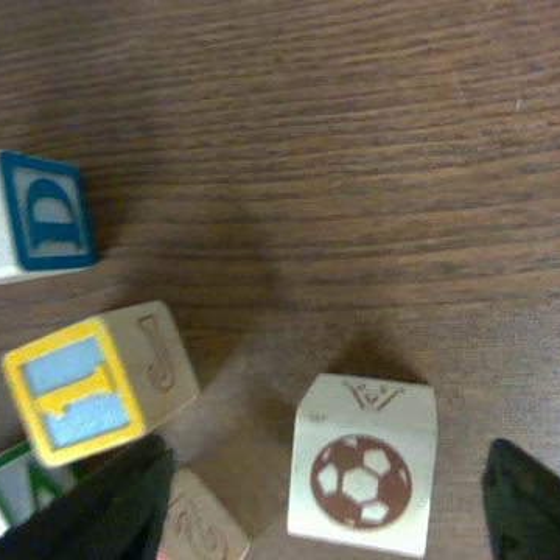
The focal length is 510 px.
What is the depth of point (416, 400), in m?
0.123
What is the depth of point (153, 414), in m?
0.122
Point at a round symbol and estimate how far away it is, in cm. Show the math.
Location: (361, 475)
Edges: (310, 482), (411, 482)
Span in pixels = 411 − 310 = 101 px
Physical span ≈ 2.2 cm
Depth = focal length × physical span ÷ span in pixels = 510 × 2.2 ÷ 101 = 11.1 cm
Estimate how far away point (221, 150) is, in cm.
14.3
